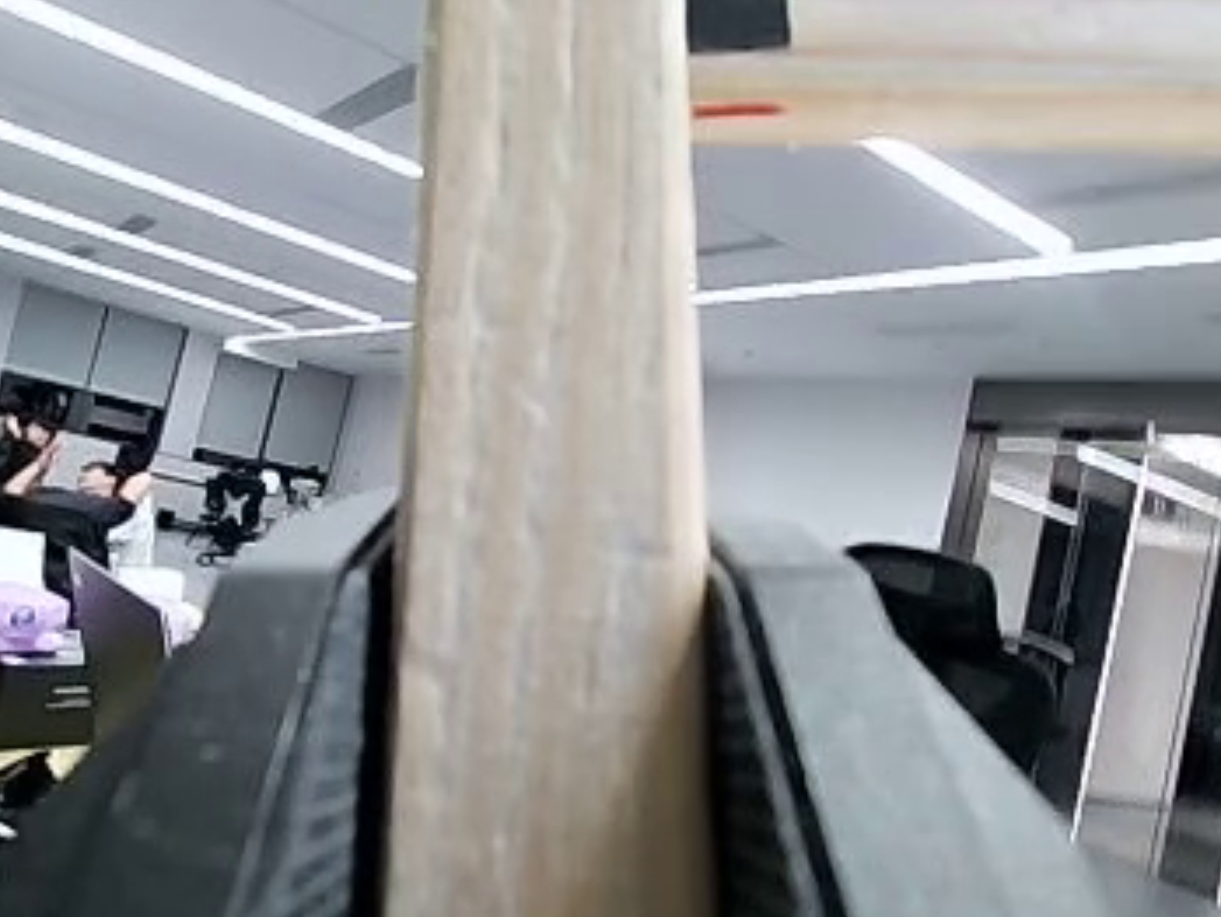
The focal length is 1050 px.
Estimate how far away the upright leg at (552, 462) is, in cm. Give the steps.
Physical span: about 2.2 cm
Edges: (407, 462), (701, 462)
Apparent span = 701 - 407 = 294 px
Depth = focal length * physical span / apparent span = 1050 * 2.2 / 294 = 7.9 cm
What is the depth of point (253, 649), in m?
0.069
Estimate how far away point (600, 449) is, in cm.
8.1
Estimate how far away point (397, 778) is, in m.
0.074
